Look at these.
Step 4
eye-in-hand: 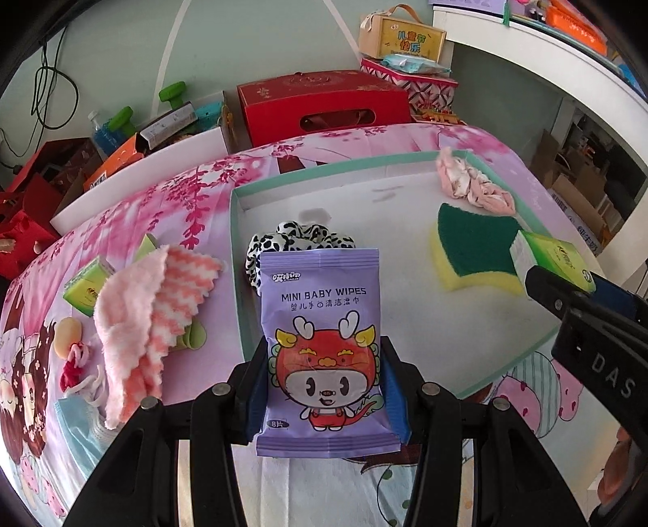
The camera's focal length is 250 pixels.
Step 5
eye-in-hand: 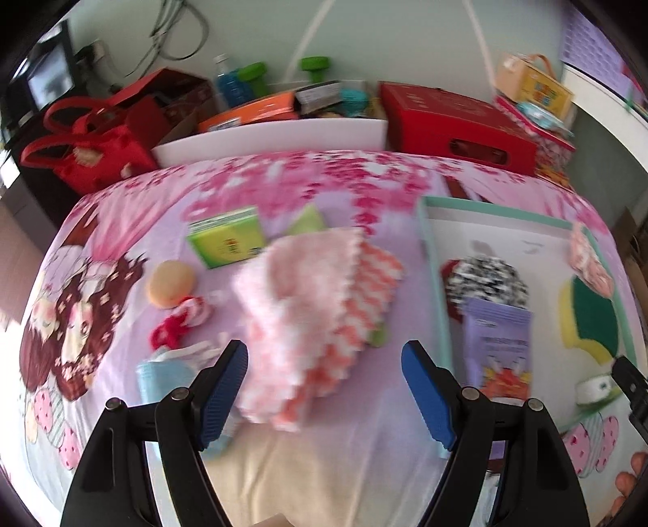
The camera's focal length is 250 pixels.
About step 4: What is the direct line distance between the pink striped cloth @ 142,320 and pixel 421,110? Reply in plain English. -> I'd say 66.9 centimeters.
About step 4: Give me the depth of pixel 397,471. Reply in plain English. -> I'd say 12.0 centimeters.
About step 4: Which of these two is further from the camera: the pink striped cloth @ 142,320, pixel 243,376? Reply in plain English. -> That's the pink striped cloth @ 142,320.
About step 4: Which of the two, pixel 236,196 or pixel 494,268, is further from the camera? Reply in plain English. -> Looks like pixel 236,196.
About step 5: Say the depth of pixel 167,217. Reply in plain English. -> It's roughly 26.8 centimeters from the lens.
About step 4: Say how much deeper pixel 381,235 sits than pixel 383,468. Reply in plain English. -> About 9.5 centimeters.
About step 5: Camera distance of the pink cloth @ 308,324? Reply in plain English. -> Depth: 15.0 centimeters.
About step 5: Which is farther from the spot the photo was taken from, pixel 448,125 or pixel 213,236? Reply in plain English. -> Pixel 448,125, by depth.
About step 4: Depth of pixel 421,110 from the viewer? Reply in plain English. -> Roughly 47.4 centimeters.
